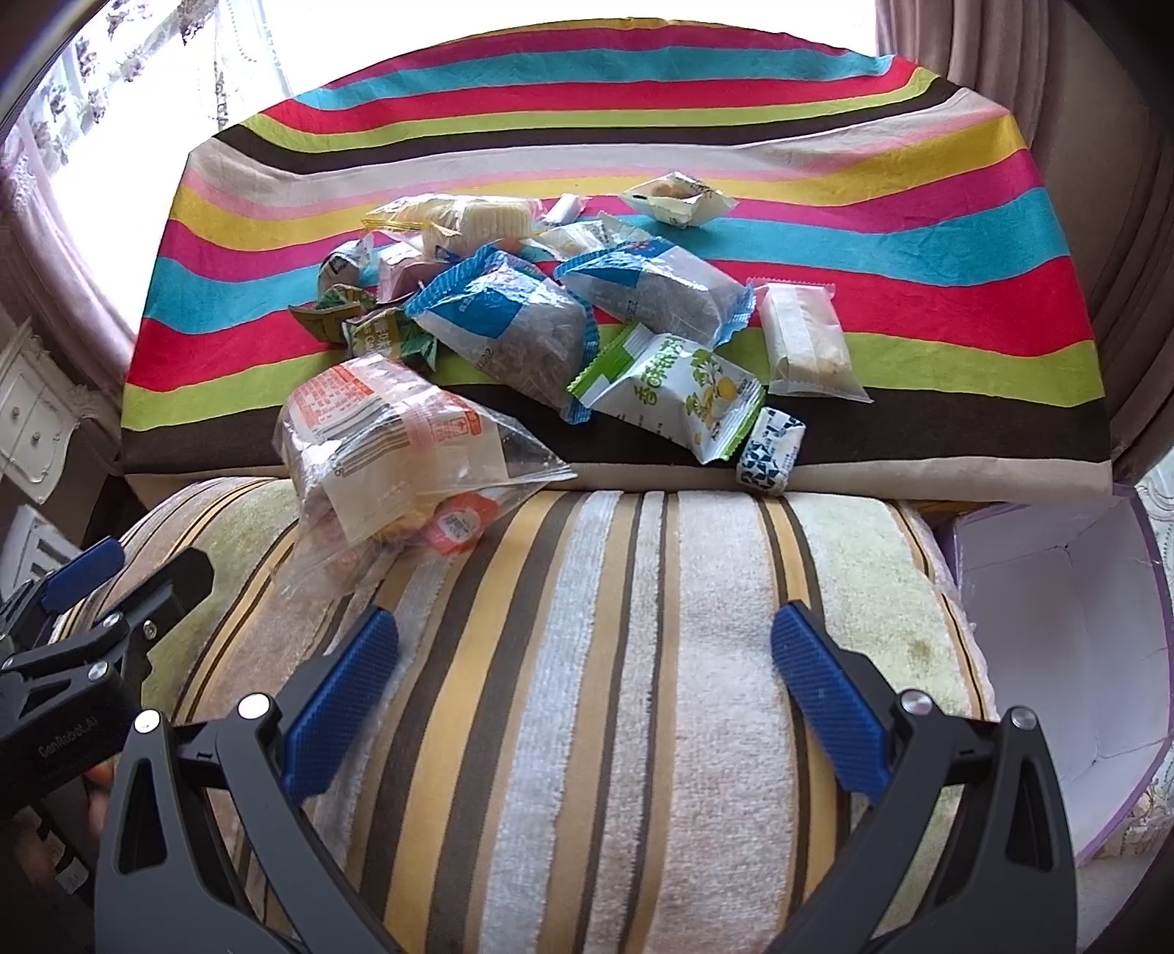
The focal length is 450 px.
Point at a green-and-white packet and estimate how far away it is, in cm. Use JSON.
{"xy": [674, 389], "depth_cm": 16.5}
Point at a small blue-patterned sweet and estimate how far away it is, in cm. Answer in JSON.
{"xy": [771, 448], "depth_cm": 16.8}
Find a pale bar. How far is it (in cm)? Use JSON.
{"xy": [803, 342], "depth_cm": 19.1}
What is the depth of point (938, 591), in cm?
12.1
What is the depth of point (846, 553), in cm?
13.0
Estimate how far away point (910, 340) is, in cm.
21.4
